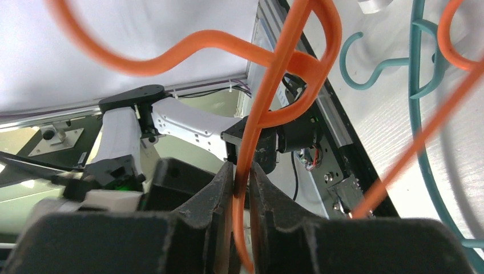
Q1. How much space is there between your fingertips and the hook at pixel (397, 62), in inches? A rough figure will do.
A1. 7 in

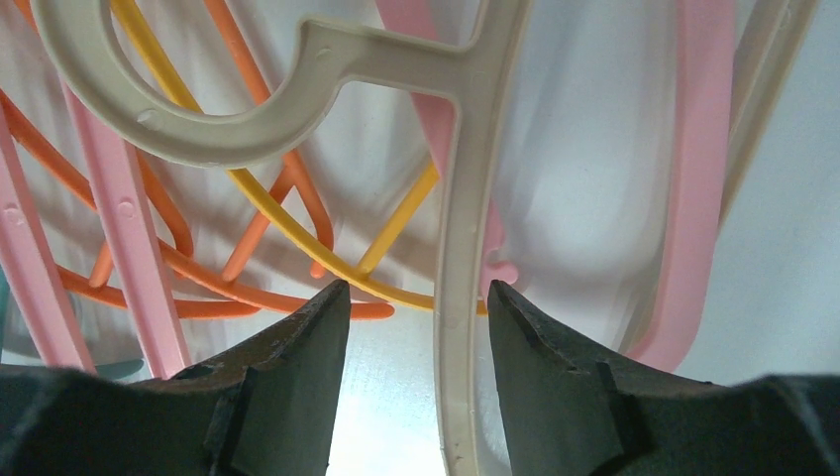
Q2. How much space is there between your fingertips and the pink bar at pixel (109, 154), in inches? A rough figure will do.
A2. 5 in

